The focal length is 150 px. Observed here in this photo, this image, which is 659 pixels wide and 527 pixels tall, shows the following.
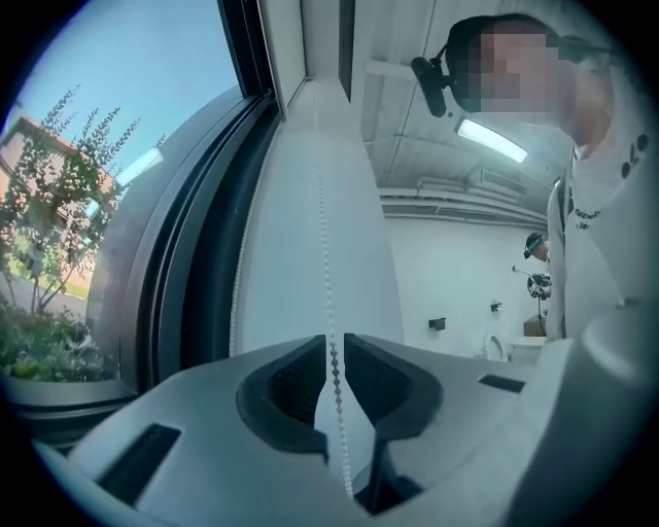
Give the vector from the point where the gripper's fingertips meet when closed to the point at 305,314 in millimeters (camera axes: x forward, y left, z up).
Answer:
(76, 40, -11)

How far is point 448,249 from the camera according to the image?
1837 mm

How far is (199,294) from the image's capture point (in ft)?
0.526

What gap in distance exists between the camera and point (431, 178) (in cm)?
168.4

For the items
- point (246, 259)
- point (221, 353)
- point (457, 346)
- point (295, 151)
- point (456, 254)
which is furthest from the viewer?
point (456, 254)

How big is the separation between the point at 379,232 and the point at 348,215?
5.3 centimetres

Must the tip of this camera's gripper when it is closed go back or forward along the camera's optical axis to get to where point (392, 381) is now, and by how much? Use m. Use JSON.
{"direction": "back", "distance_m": 0.050}

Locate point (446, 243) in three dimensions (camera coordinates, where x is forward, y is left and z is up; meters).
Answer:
(1.872, -1.605, 0.266)

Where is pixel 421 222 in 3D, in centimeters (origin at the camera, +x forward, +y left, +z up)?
(199.7, -128.7, 56.5)

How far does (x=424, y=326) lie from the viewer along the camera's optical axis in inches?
59.38

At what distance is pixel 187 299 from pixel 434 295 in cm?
206.3

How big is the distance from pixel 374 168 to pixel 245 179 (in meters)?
1.857

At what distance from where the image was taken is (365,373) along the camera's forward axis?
8.1cm

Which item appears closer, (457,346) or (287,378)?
(287,378)

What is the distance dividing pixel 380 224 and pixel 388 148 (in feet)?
5.721

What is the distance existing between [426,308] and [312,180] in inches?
73.34

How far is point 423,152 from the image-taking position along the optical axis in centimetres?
138.8

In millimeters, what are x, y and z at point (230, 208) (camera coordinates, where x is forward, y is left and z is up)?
(208, 156, 84)

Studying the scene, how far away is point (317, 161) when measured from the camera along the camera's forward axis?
0.938ft

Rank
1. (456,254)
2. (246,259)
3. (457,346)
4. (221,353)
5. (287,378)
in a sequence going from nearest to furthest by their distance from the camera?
1. (287,378)
2. (221,353)
3. (246,259)
4. (457,346)
5. (456,254)

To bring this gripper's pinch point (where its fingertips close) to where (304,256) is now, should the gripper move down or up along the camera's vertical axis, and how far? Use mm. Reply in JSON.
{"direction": "up", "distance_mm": 61}

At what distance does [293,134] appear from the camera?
334 mm

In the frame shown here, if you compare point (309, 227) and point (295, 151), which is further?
point (295, 151)

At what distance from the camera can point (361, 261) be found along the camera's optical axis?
205 mm

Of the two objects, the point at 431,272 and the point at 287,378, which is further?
the point at 431,272

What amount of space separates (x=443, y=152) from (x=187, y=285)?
229.2cm

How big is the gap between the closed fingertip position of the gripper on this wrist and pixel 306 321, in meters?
0.085
